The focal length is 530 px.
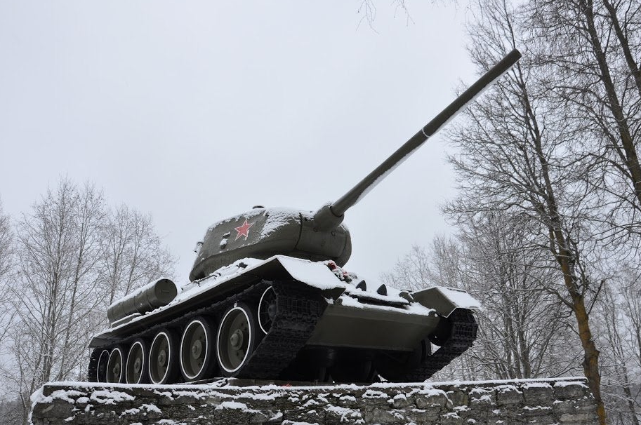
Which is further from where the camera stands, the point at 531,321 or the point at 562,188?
the point at 531,321

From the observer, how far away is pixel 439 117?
6.70 m

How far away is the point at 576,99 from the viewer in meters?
9.39

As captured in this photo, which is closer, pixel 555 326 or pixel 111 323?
pixel 111 323

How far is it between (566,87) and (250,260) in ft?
18.5

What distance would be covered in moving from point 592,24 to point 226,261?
723 cm

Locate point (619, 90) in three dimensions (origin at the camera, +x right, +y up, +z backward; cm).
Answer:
(540, 220, -969)

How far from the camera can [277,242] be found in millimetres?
7547

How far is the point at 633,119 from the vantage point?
8.11 meters

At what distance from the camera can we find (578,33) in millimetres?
9183

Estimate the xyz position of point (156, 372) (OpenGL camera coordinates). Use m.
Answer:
(-2.60, -2.54, -8.39)

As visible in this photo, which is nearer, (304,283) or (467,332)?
(304,283)

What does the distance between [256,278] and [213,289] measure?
29.9 inches

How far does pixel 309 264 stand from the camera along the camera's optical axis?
6160 millimetres

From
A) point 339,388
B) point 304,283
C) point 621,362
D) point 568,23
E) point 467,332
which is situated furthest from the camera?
point 621,362

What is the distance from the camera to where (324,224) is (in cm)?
792

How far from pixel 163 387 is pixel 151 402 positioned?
0.44ft

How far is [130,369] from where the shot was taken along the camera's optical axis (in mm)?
9482

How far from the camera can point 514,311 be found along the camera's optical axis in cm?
1269

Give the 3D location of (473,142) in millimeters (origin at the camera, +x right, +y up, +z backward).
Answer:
(3378, 1538, -11801)

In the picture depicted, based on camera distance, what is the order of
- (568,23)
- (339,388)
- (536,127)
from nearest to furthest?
(339,388) < (568,23) < (536,127)

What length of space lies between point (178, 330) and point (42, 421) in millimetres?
4819

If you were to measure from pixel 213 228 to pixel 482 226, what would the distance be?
5892 millimetres
